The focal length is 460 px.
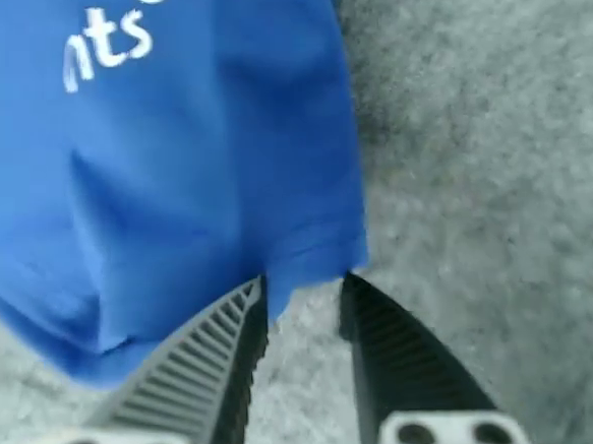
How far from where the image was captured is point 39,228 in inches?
6.23

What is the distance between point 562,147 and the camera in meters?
0.146

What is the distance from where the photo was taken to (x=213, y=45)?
131 millimetres

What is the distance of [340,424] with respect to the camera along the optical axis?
0.184 meters

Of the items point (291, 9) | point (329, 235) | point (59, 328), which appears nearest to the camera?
point (291, 9)

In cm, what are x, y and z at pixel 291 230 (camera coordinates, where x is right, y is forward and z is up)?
(-0.2, 14.9, -0.3)

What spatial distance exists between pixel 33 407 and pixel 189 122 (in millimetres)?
147

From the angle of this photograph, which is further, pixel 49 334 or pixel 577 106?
pixel 49 334

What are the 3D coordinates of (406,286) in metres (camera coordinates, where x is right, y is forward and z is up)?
(0.039, 0.164, -0.023)

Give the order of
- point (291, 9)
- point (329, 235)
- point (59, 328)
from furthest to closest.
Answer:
1. point (59, 328)
2. point (329, 235)
3. point (291, 9)

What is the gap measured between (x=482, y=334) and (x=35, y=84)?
6.75 inches

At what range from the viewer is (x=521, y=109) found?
0.144 m

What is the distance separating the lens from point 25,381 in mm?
194

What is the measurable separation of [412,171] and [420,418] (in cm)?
9.3

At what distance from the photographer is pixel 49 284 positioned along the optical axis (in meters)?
0.165

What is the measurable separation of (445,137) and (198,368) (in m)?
0.105

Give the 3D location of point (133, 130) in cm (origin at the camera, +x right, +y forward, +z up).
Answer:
(-5.0, 14.1, 2.8)

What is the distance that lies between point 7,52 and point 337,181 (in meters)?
0.107

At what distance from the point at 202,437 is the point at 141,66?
0.106 m

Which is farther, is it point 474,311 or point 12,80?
point 474,311

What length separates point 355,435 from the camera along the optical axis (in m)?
0.184

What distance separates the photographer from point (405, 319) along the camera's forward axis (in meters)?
0.110
